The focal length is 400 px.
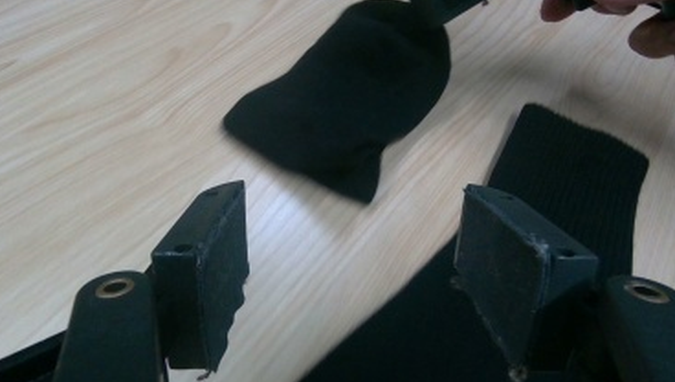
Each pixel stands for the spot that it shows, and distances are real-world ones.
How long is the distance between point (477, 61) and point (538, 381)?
8.24 inches

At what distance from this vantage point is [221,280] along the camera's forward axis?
7.9cm

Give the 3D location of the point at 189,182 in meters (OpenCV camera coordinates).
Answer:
(-0.074, -0.004, 0.195)

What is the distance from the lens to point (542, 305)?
7.4cm

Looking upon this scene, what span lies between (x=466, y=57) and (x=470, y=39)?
2.5 cm

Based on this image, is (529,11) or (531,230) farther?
(529,11)

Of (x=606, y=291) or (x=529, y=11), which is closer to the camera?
(x=606, y=291)

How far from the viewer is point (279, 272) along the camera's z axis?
0.568 feet

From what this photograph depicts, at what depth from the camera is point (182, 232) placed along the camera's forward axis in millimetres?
77

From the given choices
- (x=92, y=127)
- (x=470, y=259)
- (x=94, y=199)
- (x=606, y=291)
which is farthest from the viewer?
(x=92, y=127)

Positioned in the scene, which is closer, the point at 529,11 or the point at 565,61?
the point at 565,61

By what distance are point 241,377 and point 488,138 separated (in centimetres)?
18.5

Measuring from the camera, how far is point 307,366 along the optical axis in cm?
15.2

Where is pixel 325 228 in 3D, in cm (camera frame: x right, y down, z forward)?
(-0.6, 1.8, 19.0)

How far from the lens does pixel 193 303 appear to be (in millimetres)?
70

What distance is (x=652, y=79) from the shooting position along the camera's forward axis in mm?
293

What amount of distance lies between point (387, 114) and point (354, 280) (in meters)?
0.107

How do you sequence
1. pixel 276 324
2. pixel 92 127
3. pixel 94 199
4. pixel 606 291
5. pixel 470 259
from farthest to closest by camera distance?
1. pixel 92 127
2. pixel 94 199
3. pixel 276 324
4. pixel 470 259
5. pixel 606 291

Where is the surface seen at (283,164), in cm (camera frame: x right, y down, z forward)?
(-2.9, -1.4, 20.9)

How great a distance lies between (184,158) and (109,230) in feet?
0.167

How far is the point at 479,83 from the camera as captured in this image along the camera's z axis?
10.61 inches

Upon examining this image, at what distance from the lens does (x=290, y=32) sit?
0.279 m

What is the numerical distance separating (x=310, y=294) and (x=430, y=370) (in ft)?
0.182
